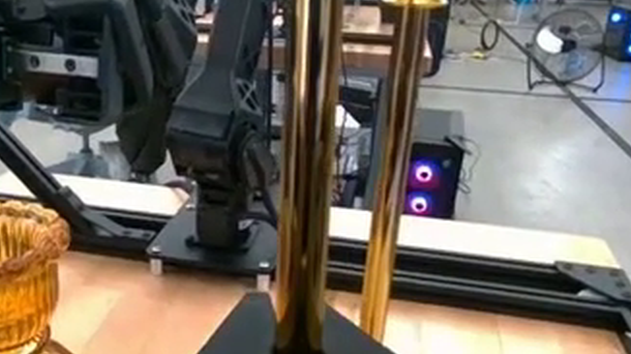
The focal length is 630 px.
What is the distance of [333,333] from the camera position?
0.285 ft

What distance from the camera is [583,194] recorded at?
10.594 feet

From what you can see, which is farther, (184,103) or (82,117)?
(184,103)

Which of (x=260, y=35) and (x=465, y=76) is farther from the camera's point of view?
(x=465, y=76)

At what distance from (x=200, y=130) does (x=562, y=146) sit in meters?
3.66

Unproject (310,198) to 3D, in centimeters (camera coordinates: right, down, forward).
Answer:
(-0.1, 0.3, 8.5)

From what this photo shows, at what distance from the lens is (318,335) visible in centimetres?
8.6

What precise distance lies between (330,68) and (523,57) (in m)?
5.83

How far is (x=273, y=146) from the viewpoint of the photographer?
24.93 inches

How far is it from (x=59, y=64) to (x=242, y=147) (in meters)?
0.28

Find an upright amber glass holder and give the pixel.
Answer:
[2, 331]

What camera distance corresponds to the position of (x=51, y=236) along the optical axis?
144mm

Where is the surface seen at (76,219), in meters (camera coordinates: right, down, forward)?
(-0.243, 0.043, 0.610)

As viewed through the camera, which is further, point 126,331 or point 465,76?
point 465,76

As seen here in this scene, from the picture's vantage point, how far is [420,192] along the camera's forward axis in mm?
2222

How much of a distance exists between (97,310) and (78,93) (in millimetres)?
296

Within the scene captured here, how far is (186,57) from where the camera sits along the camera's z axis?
1.490 ft

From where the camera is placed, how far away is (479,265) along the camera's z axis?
2.065 ft
